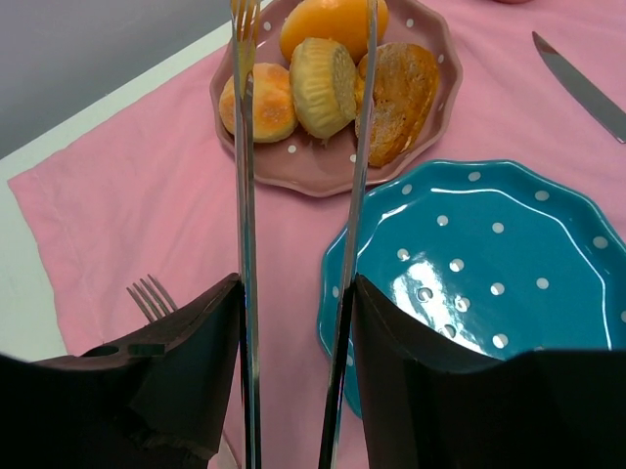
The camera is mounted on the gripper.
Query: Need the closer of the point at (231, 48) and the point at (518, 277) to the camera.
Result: The point at (518, 277)
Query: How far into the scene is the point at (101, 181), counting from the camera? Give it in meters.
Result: 0.328 m
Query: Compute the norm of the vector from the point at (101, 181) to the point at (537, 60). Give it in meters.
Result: 0.368 m
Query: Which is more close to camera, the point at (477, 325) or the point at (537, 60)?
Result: The point at (477, 325)
